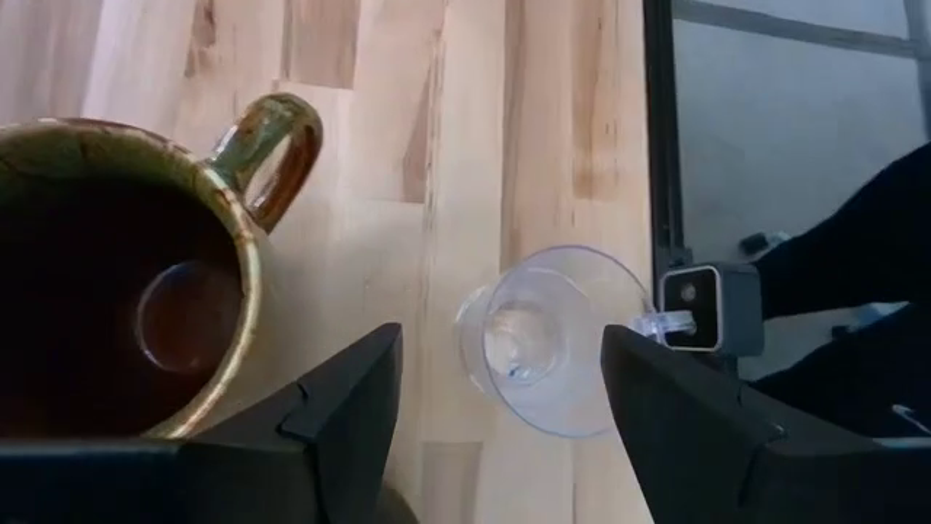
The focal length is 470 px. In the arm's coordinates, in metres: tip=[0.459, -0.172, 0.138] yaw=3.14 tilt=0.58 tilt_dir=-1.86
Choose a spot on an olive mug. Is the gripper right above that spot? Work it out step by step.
Olive mug: at (125, 277)
Spot straight below the gripper: (439, 357)
Offset right in the picture ~ -0.142 m
Offset up in the picture ~ 0.035 m
Picture right, in the arm's axes = (cos(yaw), sin(yaw)) = (cos(3.14), sin(3.14)) = (-1.000, 0.002)
Picture up, in the arm's axes = (-sin(yaw), cos(yaw)) = (-0.002, -1.000)
Move = offset right * picture right + offset up * picture up = -0.142 * (-1.000, 0.002) + 0.035 * (-0.002, -1.000) = (0.142, -0.035) m
Goal = tip + move = (0.459, -0.172) + (0.142, -0.035) = (0.601, -0.207) m
Distance to move = sqrt(0.142**2 + (-0.035)**2) = 0.146 m
Lined up (within 0.02 m)? 0.146 >= 0.02, so no
